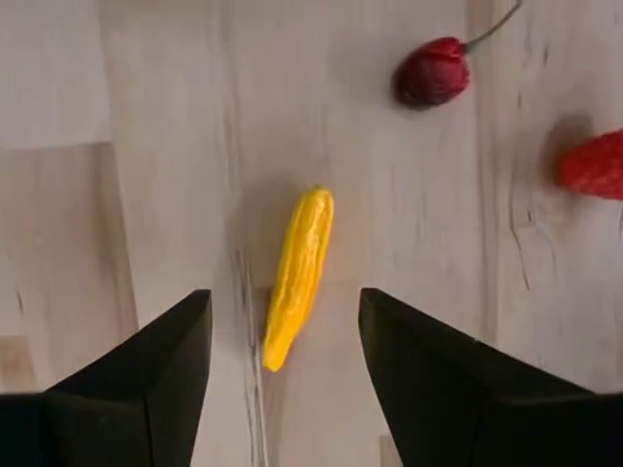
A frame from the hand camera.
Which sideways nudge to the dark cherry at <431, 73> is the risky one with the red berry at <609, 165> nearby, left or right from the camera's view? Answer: Right
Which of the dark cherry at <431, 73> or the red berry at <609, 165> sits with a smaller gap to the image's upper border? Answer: The dark cherry
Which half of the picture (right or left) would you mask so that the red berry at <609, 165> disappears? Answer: Right
